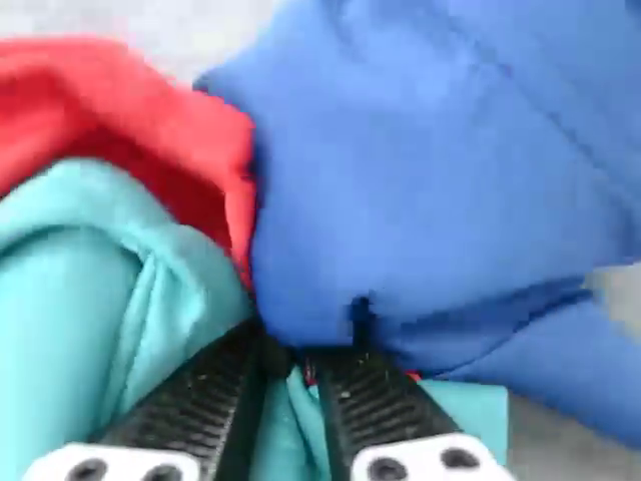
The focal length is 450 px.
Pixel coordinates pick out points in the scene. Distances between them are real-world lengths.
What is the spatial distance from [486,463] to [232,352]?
0.059m

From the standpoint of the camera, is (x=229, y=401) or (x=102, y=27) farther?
(x=102, y=27)

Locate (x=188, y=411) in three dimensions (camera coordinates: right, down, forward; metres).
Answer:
(-0.023, 0.033, 0.086)

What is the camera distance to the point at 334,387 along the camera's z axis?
96mm

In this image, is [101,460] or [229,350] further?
[229,350]

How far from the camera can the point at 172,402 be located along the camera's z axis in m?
0.088

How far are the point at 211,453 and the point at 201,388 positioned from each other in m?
0.019

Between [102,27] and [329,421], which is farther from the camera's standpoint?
[102,27]

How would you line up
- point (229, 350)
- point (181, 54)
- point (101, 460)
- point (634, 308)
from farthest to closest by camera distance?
point (181, 54) > point (634, 308) > point (229, 350) > point (101, 460)

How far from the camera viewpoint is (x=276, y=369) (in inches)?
4.64

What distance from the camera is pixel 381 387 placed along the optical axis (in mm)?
94

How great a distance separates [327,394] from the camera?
95 mm

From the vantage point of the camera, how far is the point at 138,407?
86 mm

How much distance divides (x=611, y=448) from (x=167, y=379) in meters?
0.139

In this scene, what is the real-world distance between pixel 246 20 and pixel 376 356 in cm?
13.5

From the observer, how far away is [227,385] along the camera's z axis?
96 mm

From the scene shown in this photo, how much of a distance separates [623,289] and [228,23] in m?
0.168

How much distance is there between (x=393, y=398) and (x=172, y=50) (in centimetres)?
15.3

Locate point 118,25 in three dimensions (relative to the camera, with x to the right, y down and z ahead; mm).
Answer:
(-76, -84, 181)

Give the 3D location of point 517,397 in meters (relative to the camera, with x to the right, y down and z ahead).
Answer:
(0.067, 0.052, 0.149)

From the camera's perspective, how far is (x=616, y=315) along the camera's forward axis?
148mm

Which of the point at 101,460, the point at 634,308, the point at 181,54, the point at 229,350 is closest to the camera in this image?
the point at 101,460

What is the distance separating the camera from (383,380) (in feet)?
0.318
